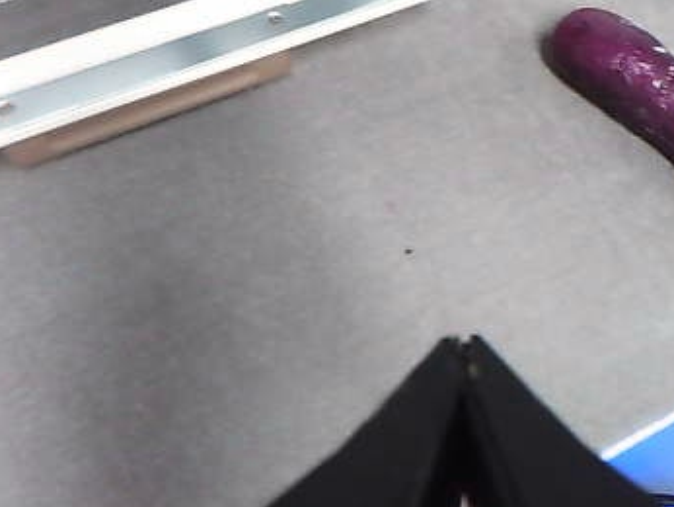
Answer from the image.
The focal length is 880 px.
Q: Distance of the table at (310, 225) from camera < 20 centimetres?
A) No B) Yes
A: A
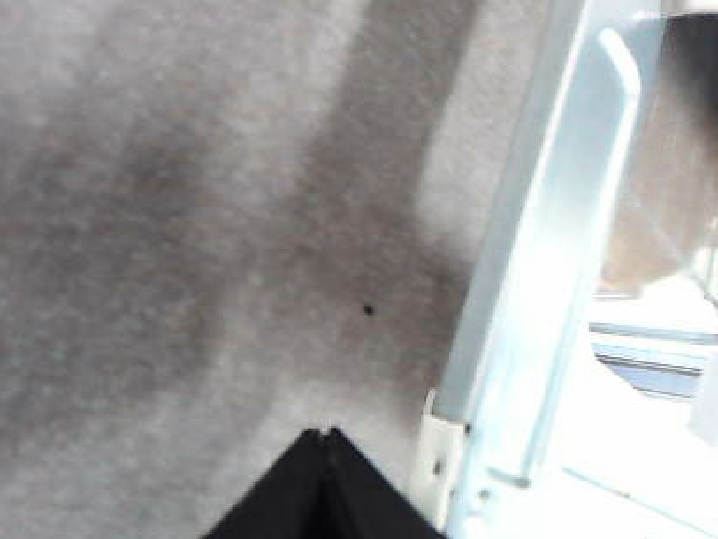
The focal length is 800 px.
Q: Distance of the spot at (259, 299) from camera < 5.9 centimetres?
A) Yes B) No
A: B
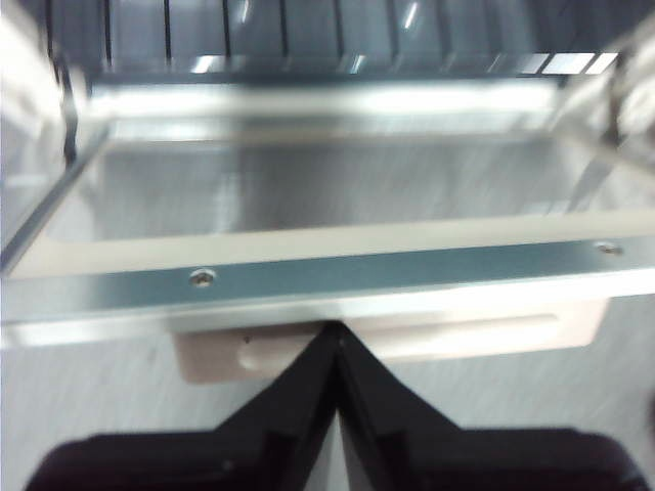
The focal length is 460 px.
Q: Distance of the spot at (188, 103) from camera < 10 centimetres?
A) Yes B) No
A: B
